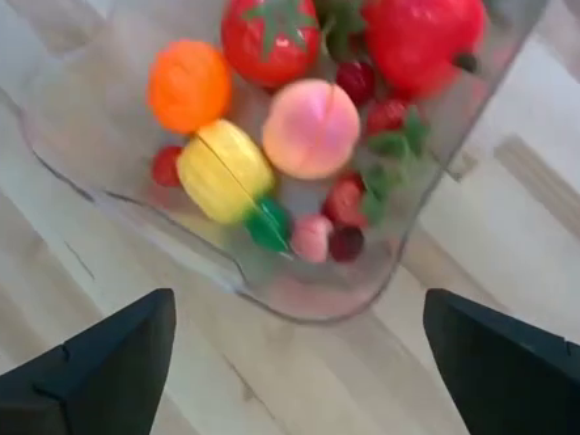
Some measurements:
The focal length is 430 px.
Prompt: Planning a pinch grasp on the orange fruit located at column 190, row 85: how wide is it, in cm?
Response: 4.4 cm

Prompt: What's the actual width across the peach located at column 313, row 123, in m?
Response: 0.049 m

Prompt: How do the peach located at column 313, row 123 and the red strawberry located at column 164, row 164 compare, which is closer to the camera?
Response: the peach

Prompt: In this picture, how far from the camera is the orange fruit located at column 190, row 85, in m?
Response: 0.228 m

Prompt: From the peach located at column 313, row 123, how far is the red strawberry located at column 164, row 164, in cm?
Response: 9.3 cm

